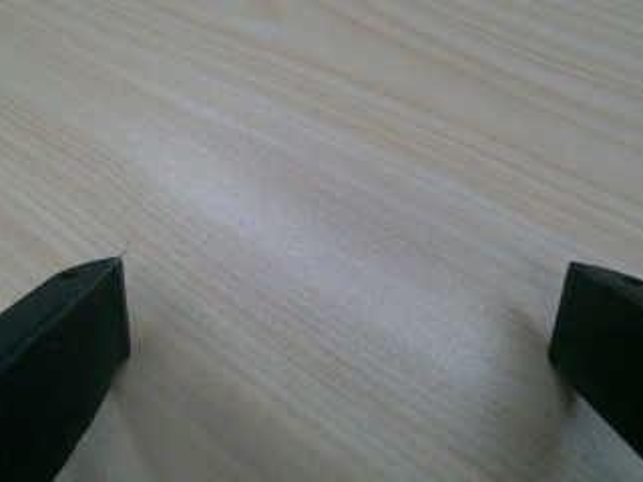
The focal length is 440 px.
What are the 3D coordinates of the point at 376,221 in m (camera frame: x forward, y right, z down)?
(0.113, 0.014, -0.005)

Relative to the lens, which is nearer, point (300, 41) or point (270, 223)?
point (270, 223)

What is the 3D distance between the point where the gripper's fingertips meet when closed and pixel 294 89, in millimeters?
57

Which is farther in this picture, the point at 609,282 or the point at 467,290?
the point at 467,290

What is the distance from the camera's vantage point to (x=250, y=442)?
8.9cm

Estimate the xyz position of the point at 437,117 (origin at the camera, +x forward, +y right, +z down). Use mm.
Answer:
(130, 34, -36)

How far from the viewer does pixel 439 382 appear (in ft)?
0.315

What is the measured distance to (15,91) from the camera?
0.420 ft

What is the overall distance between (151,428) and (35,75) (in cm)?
11.5

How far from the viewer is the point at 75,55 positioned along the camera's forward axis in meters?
0.136

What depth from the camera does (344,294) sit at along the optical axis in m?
0.104

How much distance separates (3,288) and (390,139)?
0.108 metres

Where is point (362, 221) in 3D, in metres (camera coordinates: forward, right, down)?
(0.113, 0.010, -0.005)

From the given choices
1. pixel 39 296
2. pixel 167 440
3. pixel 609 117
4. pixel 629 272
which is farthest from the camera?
pixel 609 117

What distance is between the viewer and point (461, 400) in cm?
9.5

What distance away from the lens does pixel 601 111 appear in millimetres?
133

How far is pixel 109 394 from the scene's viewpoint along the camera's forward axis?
0.091 meters

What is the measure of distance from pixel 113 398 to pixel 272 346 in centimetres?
3.6

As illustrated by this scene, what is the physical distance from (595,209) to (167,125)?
11.9 cm

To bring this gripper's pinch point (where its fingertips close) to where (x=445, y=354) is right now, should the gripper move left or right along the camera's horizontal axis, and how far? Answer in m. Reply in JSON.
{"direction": "right", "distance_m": 0.026}

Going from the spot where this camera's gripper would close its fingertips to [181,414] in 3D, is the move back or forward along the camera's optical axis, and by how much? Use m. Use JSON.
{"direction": "back", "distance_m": 0.022}

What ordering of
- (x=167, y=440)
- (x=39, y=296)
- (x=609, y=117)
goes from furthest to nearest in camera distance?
(x=609, y=117) → (x=167, y=440) → (x=39, y=296)

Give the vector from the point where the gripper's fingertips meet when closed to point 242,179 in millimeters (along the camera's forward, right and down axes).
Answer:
(5, -23, -23)

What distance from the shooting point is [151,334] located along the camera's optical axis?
0.098 m

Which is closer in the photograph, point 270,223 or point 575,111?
point 270,223

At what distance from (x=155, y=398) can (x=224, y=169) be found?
0.199 ft

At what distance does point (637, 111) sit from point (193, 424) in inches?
5.85
